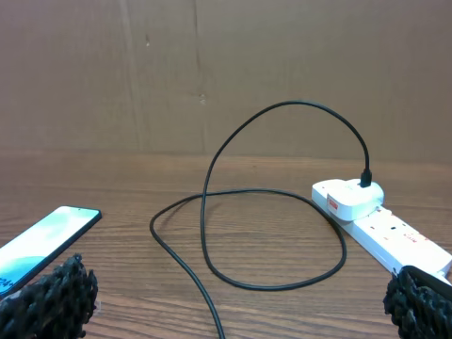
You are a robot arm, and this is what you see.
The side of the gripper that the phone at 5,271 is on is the left.
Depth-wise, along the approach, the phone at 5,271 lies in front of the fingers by 18.9 cm.
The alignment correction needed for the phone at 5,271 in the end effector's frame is 27.7 cm to the left and 17.7 cm down.
